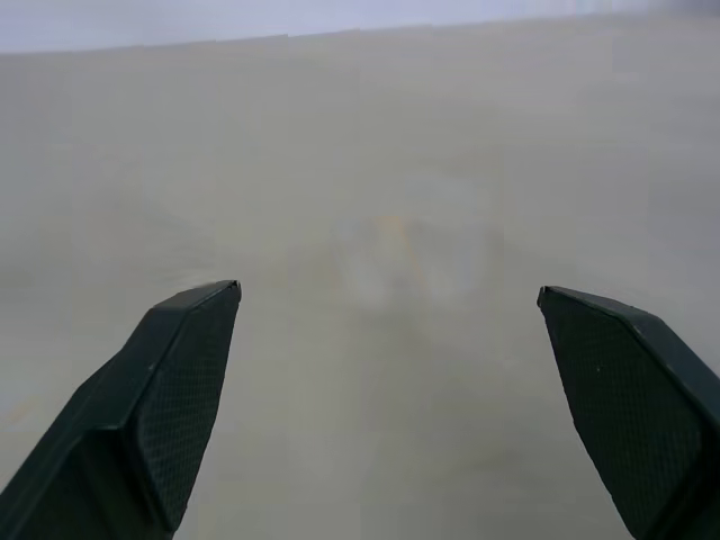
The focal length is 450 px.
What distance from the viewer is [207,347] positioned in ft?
0.263

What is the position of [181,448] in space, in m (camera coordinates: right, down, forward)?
(-0.028, 0.028, 0.069)

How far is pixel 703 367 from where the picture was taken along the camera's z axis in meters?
0.063

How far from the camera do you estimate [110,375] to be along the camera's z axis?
0.200ft

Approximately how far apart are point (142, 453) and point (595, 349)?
75mm

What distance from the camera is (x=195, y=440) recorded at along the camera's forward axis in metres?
0.074

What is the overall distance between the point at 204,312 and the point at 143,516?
3.2cm

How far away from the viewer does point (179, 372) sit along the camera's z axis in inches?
2.67

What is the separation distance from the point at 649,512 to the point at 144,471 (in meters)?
0.072

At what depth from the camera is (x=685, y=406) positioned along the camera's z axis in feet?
0.194

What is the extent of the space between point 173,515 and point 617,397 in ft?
0.239

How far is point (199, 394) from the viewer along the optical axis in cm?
7.6

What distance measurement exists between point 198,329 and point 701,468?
2.98 inches

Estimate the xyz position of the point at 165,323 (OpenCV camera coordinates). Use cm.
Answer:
(-3.0, 0.8, 7.0)

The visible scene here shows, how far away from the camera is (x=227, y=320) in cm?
9.3

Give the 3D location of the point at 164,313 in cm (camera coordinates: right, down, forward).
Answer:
(-3.2, 0.7, 7.2)

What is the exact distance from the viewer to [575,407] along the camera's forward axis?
86 millimetres
